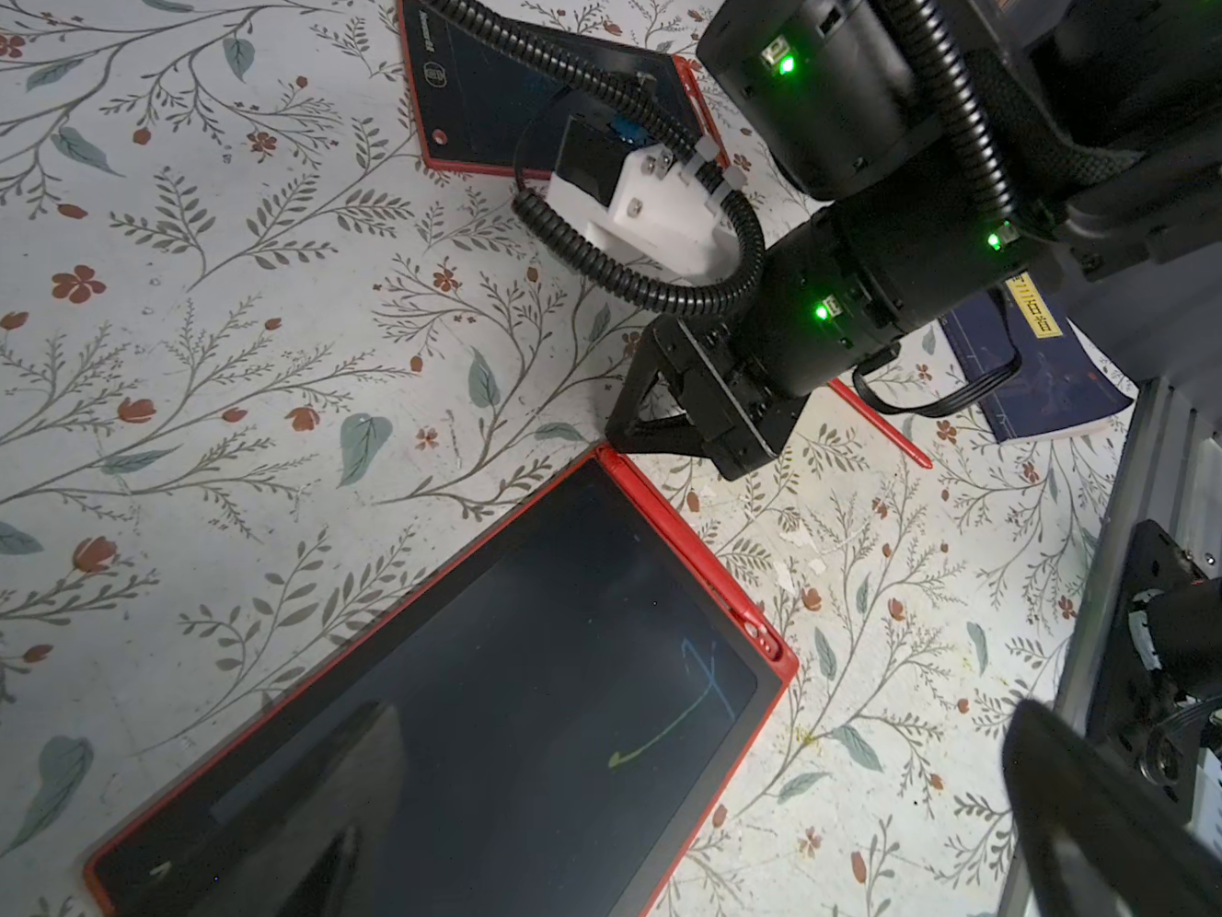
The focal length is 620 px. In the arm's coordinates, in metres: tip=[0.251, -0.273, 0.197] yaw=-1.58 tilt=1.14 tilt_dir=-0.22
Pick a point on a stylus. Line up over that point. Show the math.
Stylus: pixel (887, 431)
Where the gripper would land: (505, 803)
Offset right in the image ≈ 0.217 m
Offset up in the image ≈ 0.199 m
Image right, in the arm's axes = (cos(yaw), sin(yaw)) = (cos(-1.58), sin(-1.58)) = (-0.009, -1.000)
Image up, in the arm's axes = (-sin(yaw), cos(yaw)) = (1.000, -0.009)
Move = offset right × image right + offset up × image up = 0.217 × (-0.009, -1.000) + 0.199 × (1.000, -0.009) = (0.197, -0.219) m
Goal = tip + move = (0.251, -0.273) + (0.197, -0.219) = (0.448, -0.492) m
Distance to move = √(0.197² + (-0.219)²) = 0.295 m
Already lined up (within 0.02 m)? 0.295 ≥ 0.02, so no
